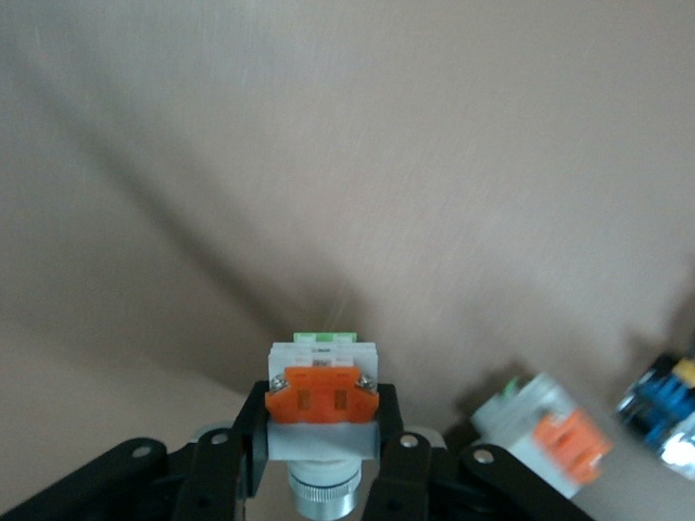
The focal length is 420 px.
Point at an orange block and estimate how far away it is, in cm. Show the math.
Position in the image: (321, 395)
Endpoints: (266, 394), (377, 394)
Span in pixels = 377 − 266 = 111 px
True span ≈ 3.5 cm
Depth = focal length × true span / span in pixels = 420 × 3.5 / 111 = 13.2 cm
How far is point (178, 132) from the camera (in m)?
0.149
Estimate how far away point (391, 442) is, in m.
0.118
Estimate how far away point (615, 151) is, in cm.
16.5
